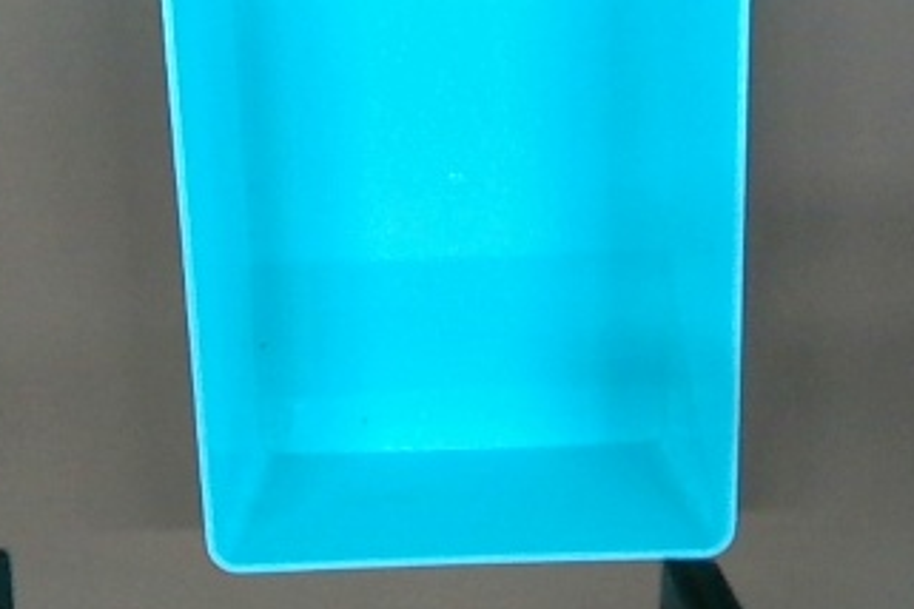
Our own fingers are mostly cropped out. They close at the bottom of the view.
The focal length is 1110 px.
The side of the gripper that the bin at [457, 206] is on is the right.
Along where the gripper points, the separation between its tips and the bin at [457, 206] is 40 cm.
